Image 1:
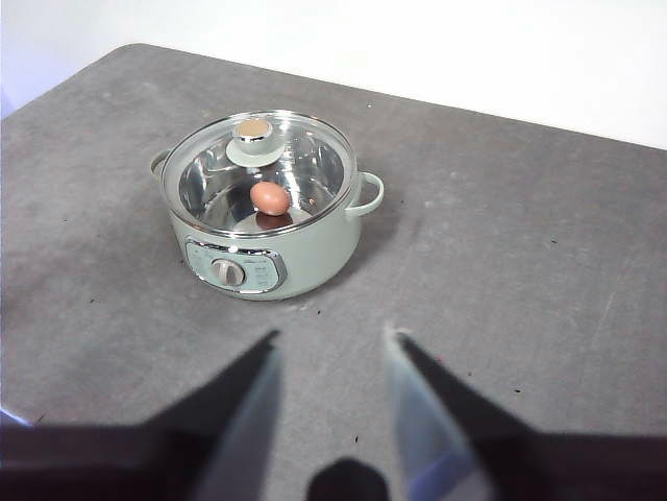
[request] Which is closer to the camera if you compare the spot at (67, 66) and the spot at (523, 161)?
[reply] spot at (523, 161)
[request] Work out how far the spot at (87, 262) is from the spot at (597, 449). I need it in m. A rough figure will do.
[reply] 0.71
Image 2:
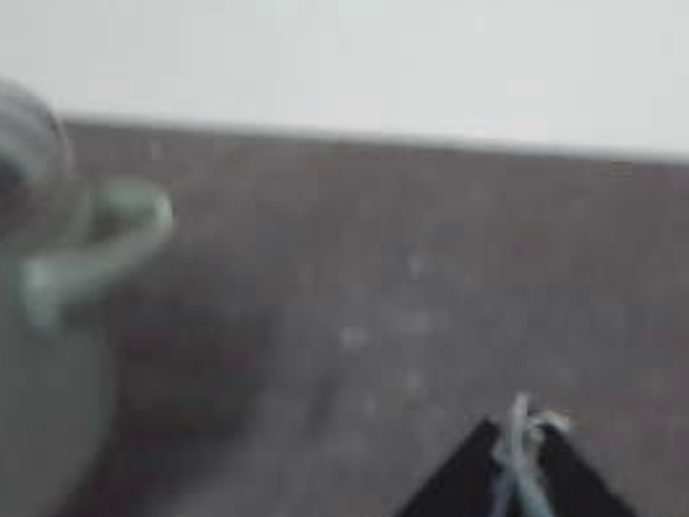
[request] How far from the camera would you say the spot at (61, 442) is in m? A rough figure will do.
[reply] 0.42
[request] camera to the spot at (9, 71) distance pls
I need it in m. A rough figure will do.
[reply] 0.88
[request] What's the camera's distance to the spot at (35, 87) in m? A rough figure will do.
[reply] 0.88
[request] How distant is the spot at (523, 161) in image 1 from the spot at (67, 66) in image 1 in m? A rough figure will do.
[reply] 1.17
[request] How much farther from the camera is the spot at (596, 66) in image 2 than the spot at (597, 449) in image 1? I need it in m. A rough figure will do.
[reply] 0.72
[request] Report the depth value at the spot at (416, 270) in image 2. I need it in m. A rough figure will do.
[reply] 0.64
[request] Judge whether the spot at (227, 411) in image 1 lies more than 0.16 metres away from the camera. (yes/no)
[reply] No
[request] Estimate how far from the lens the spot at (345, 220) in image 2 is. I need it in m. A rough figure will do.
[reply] 0.70
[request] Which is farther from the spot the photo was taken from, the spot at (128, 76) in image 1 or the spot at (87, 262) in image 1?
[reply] spot at (128, 76) in image 1
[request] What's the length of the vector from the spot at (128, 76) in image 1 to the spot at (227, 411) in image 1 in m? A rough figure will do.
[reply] 1.08
